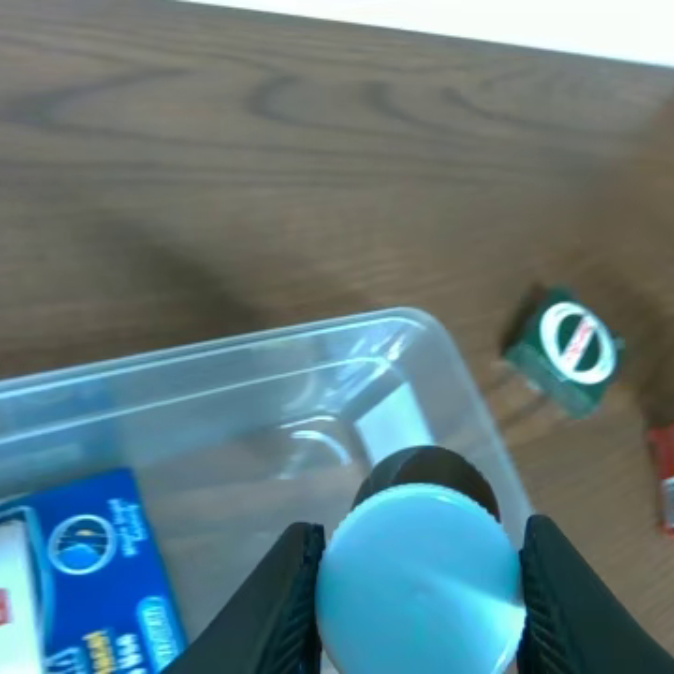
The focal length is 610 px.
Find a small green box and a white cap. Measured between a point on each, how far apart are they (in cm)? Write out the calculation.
Small green box: at (564, 349), depth: about 37.7 cm
White cap: at (420, 571), depth: about 8.3 cm
Offset across the image: about 10.0 cm
Depth offset = 37.7 - 8.3 = 29.4 cm
Straight-line distance = sqrt(offset across the image^2 + depth offset^2) = sqrt(10.0^2 + 29.4^2) = 31.1 cm
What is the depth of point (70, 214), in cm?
30.8
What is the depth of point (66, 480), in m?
0.233
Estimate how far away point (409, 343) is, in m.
0.250
